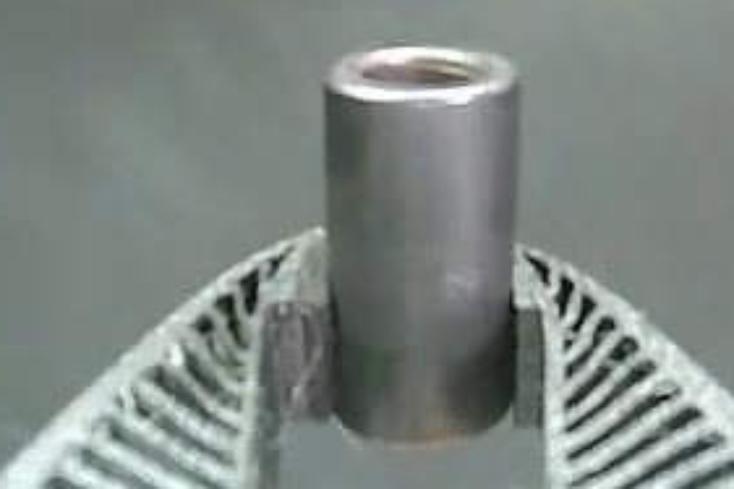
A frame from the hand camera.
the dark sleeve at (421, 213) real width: 2 cm
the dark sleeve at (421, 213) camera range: 12 cm
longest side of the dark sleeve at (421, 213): 4 cm
